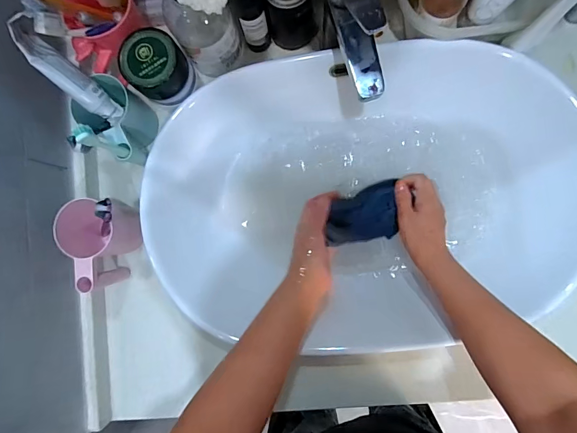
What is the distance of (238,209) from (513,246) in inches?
15.76

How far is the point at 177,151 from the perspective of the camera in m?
0.493

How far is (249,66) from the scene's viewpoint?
1.643ft

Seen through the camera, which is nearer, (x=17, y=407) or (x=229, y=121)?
(x=17, y=407)

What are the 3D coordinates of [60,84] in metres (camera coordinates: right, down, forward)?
(-0.267, -0.154, 0.412)

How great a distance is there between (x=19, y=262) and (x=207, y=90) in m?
0.312

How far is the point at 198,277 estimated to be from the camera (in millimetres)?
511

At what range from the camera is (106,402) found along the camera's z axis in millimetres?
512

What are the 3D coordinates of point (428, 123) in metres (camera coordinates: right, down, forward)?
(0.208, -0.140, 0.534)

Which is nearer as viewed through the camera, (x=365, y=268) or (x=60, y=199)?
(x=60, y=199)

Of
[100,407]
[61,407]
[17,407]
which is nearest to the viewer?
[17,407]

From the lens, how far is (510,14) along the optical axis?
499mm

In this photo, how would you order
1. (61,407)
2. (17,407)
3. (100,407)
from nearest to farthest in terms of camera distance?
1. (17,407)
2. (61,407)
3. (100,407)

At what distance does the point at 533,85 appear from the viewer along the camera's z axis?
46.3cm

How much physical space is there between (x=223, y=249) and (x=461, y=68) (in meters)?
0.426

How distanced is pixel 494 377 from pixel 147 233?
42.9cm

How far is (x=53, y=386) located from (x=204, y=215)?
28.2 cm

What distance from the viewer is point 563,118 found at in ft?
1.482

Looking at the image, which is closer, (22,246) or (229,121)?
(22,246)

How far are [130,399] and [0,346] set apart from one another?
214mm

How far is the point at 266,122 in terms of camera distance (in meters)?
0.538

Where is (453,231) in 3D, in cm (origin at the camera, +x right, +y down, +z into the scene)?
(24.9, 2.3, 54.3)

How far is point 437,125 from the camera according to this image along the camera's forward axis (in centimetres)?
53.2
